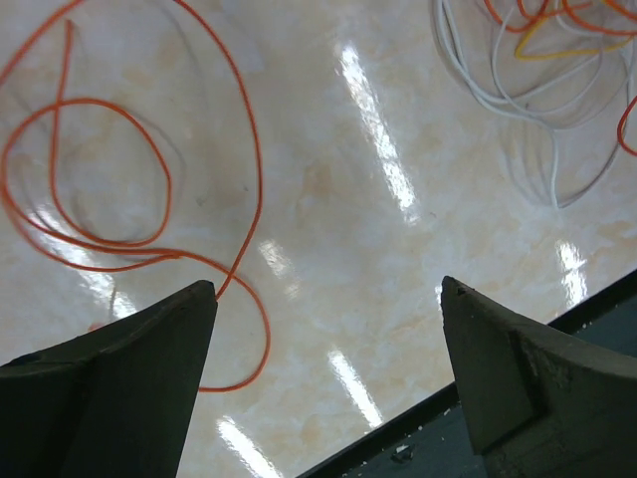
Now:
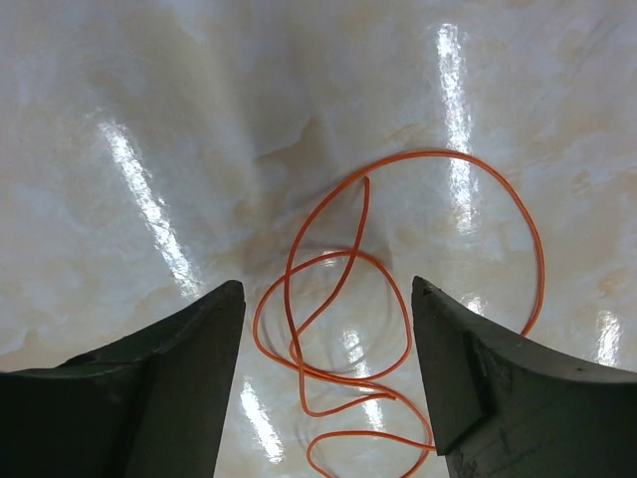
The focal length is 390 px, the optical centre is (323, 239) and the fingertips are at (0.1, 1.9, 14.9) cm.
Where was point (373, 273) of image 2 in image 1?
[121, 121]
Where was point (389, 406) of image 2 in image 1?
[189, 270]
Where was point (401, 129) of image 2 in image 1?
out of view
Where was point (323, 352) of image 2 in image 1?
[96, 220]
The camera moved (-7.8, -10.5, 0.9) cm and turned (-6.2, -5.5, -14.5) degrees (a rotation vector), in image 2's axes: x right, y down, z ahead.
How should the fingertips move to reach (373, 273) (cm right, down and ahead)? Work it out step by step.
In image 1: (121, 121)
Lens distortion: small
Corrected for the turn = (121, 121) rotated by (6.2, 5.5, 14.5) degrees = (199, 36)
Parallax in y = 36 − 273 = -237 px
Pixels from centre = 36 − 239 = -203 px
Depth = (focal length × move down − pixels from centre × move ahead) ÷ parallax = (390 × (-10.5) − (-203) × 0.9) ÷ (-237) = (-4095 − (-182.7)) ÷ (-237) = -3912.3 ÷ (-237) = 16.5 cm
Right of the camera = (x − centre x) × depth ÷ focal length = (373 − 323) × 16.5 ÷ 390 = 2.1 cm
Down from the camera = (y − centre y) × depth ÷ focal length = (273 − 239) × 16.5 ÷ 390 = 1.4 cm
Offset = (right, down, depth) − fingertips = (2.1, 1.4, 16.5) − (0.1, 1.9, 14.9) = (2.0, -0.5, 1.6) cm
Is that point where the fingertips would close? maybe
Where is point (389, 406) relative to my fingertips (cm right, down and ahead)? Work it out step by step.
In image 1: (189, 270)
Lens distortion: small
Corrected for the turn = (189, 270) rotated by (6.2, 5.5, 14.5) degrees = (231, 199)
Parallax in y = 199 − 406 = -207 px
Pixels from centre = 199 − 239 = -40 px
Depth = (focal length × move down − pixels from centre × move ahead) ÷ parallax = (390 × (-10.5) − (-40) × 0.9) ÷ (-207) = (-4095 − (-36)) ÷ (-207) = -4059 ÷ (-207) = 19.6 cm
Right of the camera = (x − centre x) × depth ÷ focal length = (389 − 323) × 19.6 ÷ 390 = 3.3 cm
Down from the camera = (y − centre y) × depth ÷ focal length = (406 − 239) × 19.6 ÷ 390 = 8.4 cm
Offset = (right, down, depth) − fingertips = (3.3, 8.4, 19.6) − (0.1, 1.9, 14.9) = (3.2, 6.5, 4.7) cm
Is that point where the fingertips would close? no
